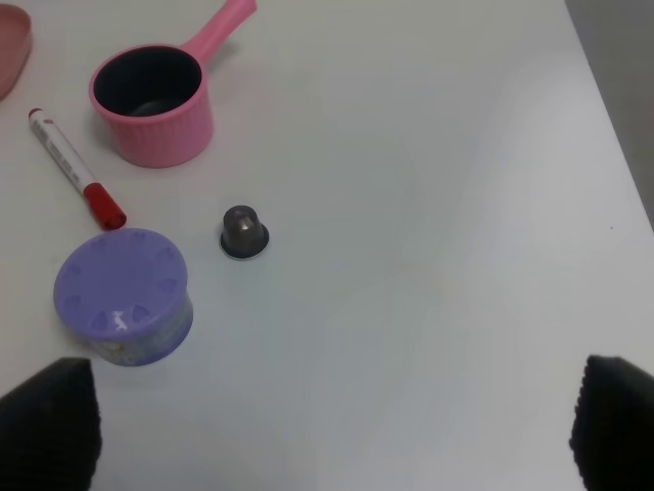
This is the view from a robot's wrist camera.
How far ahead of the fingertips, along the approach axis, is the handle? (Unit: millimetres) About 424 mm.
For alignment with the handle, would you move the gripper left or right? The handle? left.
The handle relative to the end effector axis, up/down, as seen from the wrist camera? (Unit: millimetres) 29 mm up in the wrist view.
